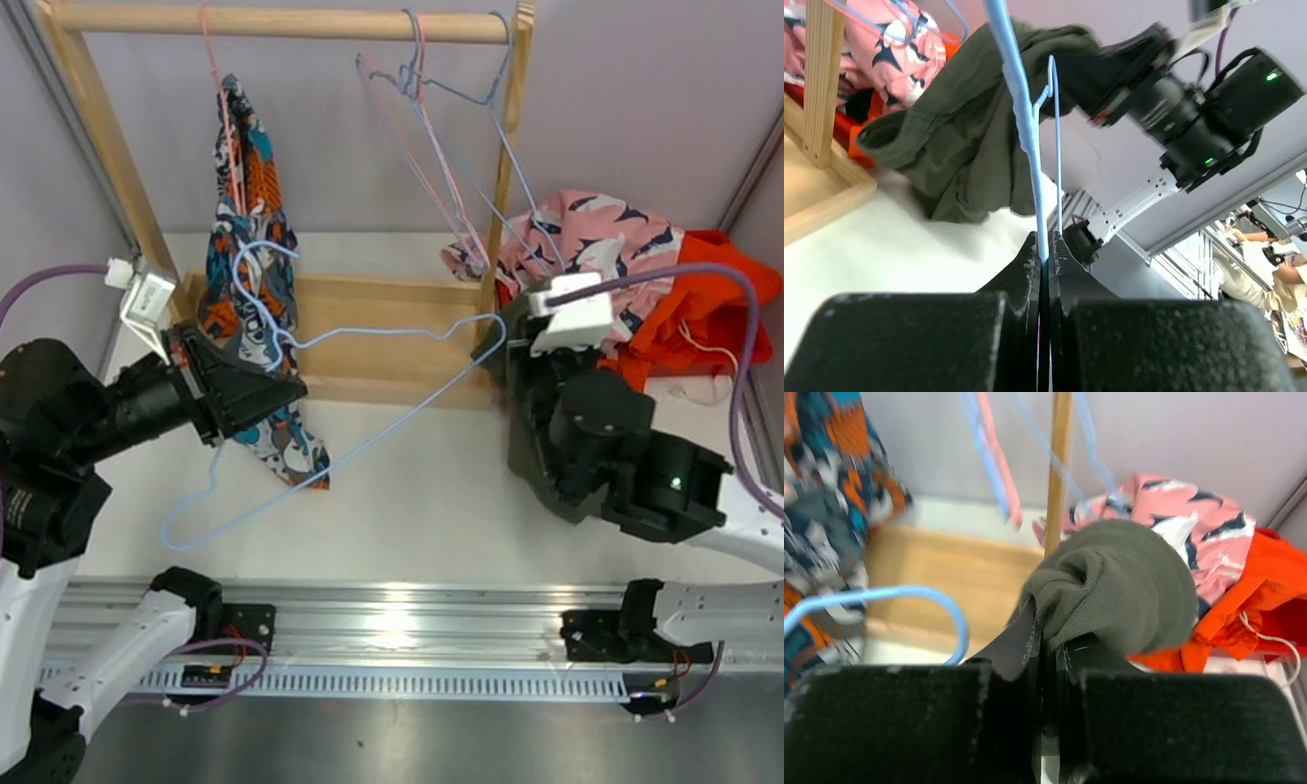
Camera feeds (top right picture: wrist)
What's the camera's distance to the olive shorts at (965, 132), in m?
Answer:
~0.477 meters.
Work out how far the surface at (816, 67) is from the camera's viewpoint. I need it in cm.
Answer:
~43.6 centimeters.
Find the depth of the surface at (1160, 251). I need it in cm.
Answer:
~93.6 centimeters.
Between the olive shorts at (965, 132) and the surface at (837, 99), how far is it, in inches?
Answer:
~12.0 inches.
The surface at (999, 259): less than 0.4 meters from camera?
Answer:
No.
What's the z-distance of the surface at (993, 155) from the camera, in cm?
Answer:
~47.2 centimeters.
